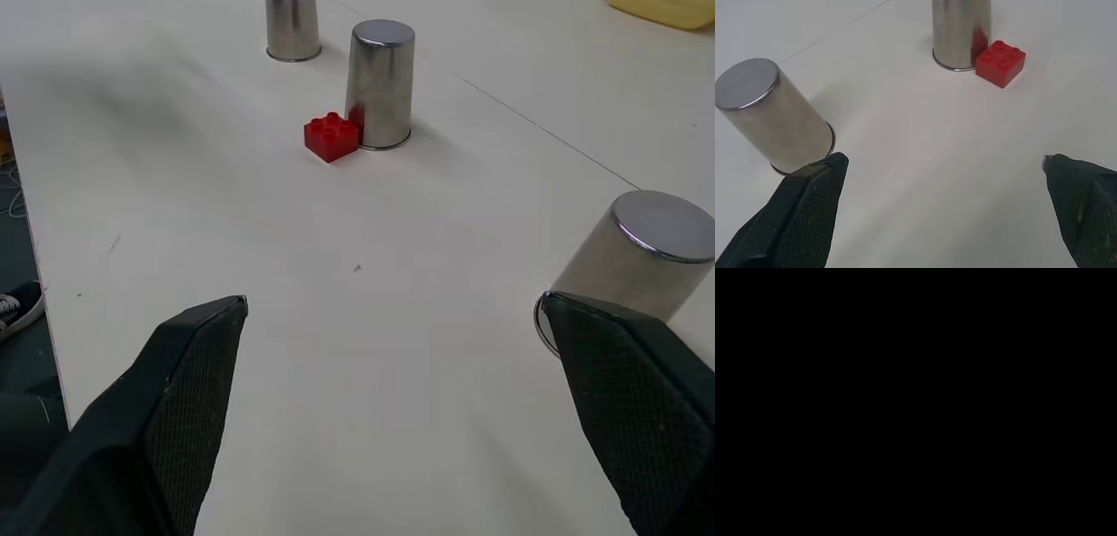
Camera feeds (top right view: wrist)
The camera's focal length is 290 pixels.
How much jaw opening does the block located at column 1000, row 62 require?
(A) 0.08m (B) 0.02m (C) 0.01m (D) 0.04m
D
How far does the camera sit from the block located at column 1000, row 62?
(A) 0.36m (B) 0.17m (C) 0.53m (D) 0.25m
D
